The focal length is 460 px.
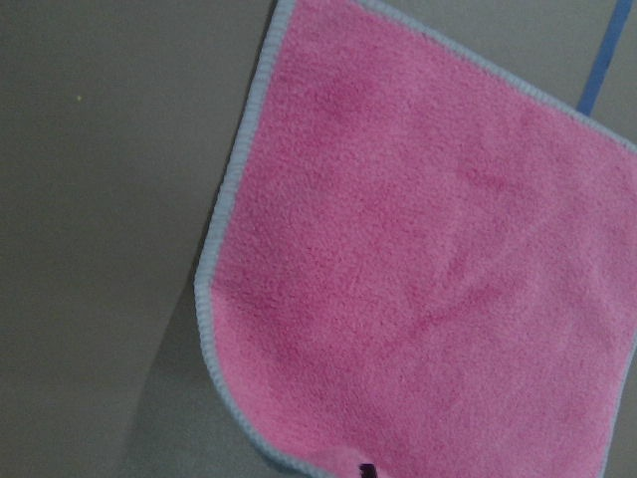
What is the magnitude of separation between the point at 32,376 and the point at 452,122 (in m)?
0.200

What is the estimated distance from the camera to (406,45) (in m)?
0.203

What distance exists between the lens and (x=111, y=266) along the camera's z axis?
17.0 centimetres

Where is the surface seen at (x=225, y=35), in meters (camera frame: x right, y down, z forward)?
(-0.036, -0.079, 0.178)

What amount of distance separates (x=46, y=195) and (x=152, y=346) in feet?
0.218

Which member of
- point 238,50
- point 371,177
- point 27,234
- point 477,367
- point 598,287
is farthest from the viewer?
point 598,287

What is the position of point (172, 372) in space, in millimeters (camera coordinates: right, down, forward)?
(-57, 52, 181)

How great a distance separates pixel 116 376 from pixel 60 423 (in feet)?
0.082

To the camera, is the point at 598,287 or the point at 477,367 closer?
the point at 477,367

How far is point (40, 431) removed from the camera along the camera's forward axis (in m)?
0.166

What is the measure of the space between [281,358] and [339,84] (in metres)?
0.117

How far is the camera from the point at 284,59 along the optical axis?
185mm

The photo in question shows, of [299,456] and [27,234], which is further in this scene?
[299,456]

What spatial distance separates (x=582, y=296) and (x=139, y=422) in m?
0.227

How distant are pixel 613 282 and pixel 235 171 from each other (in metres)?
0.218

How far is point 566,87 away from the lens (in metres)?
0.237

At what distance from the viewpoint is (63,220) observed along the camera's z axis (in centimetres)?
16.4

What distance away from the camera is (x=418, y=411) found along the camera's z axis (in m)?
0.215

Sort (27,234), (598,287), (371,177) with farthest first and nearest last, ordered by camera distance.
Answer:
(598,287), (371,177), (27,234)

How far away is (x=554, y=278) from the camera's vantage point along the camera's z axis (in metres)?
0.241

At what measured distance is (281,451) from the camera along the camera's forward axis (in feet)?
0.626

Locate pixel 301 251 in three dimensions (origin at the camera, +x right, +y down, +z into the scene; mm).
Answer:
(-7, 4, 192)

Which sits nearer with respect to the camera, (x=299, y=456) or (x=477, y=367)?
(x=299, y=456)
